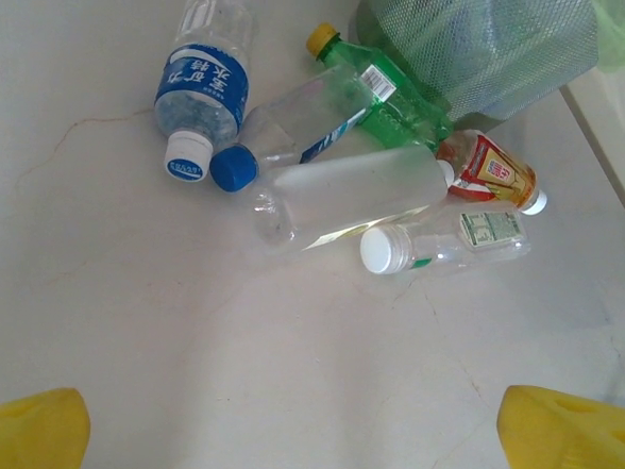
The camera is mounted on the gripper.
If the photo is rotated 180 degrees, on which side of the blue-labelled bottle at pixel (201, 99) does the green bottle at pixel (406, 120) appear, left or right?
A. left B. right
A

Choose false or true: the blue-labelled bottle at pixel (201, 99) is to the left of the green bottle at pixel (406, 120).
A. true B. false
A

